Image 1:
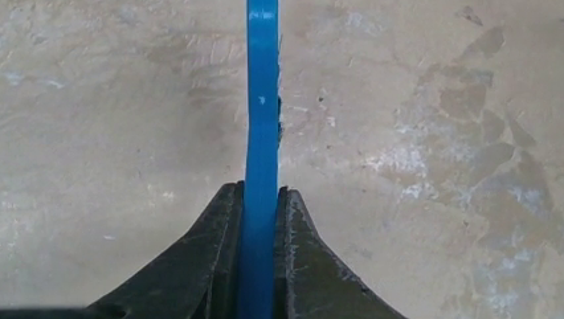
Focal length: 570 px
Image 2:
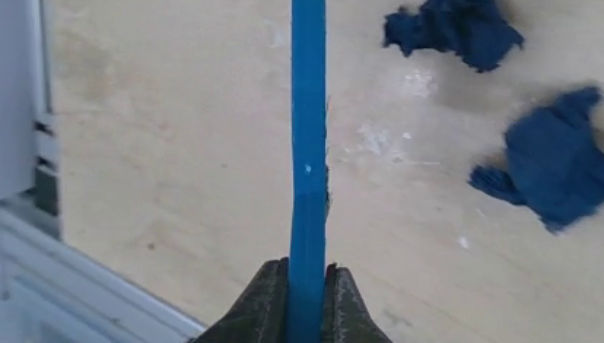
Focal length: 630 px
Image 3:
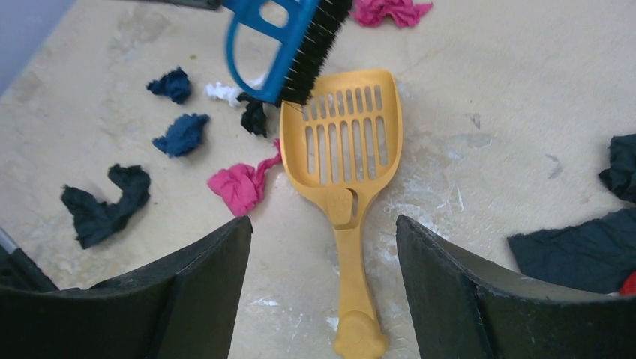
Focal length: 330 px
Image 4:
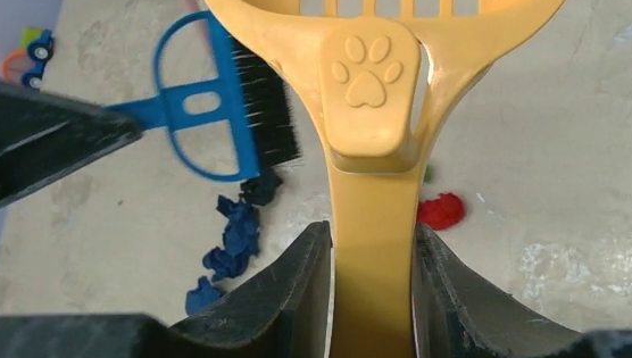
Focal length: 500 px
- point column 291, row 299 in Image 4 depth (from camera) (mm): 89
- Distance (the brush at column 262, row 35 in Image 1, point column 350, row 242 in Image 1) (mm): 164
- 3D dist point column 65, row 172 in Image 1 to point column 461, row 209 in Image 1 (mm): 198
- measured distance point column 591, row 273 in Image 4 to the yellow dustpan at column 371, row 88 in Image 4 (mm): 295
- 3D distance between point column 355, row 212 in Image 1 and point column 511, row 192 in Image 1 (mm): 92
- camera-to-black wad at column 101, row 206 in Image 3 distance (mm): 336
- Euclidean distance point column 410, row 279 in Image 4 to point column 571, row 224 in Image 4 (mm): 269
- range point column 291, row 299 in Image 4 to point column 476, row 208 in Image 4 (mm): 311
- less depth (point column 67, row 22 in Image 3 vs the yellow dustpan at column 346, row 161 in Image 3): yellow dustpan at column 346, row 161 in Image 3
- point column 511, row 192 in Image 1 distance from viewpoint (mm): 311
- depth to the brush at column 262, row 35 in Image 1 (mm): 143
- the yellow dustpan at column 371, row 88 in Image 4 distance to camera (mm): 96
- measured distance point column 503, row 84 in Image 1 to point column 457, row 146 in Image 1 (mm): 49
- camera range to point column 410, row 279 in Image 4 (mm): 113
